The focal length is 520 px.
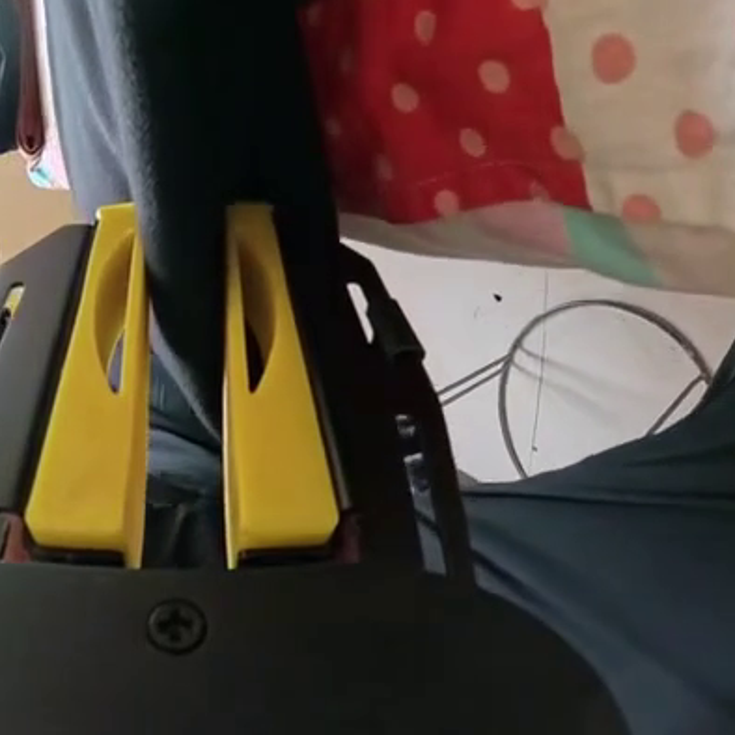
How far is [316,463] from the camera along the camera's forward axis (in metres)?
0.075

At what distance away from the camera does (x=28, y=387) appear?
6.7 centimetres

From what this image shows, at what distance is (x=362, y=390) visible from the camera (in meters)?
0.085

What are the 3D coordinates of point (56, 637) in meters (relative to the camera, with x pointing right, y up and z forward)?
(-0.028, -0.030, 0.045)

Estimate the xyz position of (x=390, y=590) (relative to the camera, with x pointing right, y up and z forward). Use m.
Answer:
(0.004, -0.025, 0.059)

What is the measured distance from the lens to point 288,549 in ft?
0.224

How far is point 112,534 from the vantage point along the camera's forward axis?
0.199 feet

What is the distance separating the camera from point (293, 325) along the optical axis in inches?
3.52

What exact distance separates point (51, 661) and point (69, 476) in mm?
26

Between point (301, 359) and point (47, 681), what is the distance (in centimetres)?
5.8

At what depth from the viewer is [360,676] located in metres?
0.053

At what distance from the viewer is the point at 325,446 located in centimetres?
7.7

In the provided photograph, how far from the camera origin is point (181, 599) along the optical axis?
5.2 centimetres

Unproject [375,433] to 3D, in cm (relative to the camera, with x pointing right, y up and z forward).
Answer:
(0.1, -1.0, 8.0)
